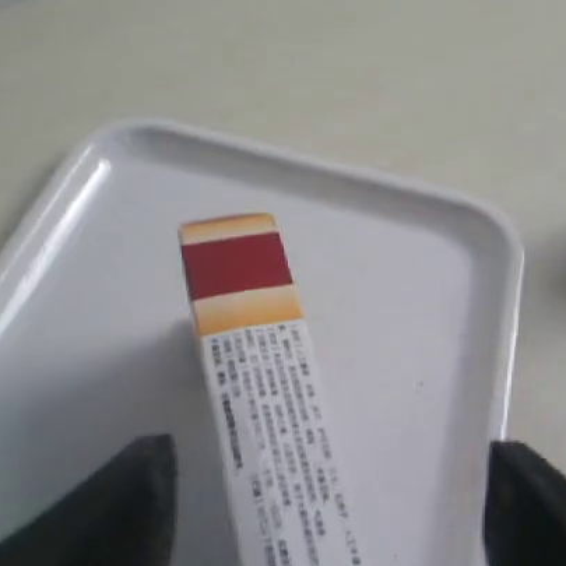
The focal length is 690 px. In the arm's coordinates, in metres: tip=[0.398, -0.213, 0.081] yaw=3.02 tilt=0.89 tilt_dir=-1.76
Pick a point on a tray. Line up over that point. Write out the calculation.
Tray: pixel (64, 359)
Going straight down, the gripper lands at: (321, 540)
Error right in the picture: about -0.089 m
Error up in the picture: about 0.076 m
Picture right, in the arm's axes = (cos(yaw), sin(yaw)) = (cos(3.02), sin(3.02)) = (-0.993, 0.121)
Picture up, in the arm's axes = (-sin(yaw), cos(yaw)) = (-0.121, -0.993)
Move = error right * picture right + error up * picture up = -0.089 * (-0.993, 0.121) + 0.076 * (-0.121, -0.993) = (0.079, -0.086) m
New position = tip + move = (0.398, -0.213) + (0.079, -0.086) = (0.477, -0.299) m
Distance to move = sqrt(0.079^2 + (-0.086)^2) = 0.117 m
Lined up before the move (within 0.02 m)? 0.117 >= 0.02, so no
